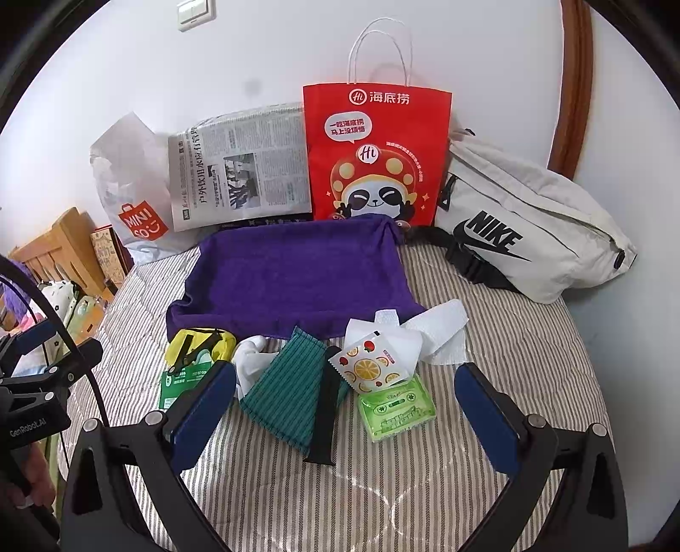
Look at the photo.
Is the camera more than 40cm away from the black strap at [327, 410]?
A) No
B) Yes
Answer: A
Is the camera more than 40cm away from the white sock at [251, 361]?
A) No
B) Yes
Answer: A
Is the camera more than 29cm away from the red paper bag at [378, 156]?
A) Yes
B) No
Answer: A
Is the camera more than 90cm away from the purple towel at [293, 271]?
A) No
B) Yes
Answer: A
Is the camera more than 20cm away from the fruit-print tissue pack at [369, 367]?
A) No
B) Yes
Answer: B
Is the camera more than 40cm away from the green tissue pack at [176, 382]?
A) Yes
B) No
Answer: B
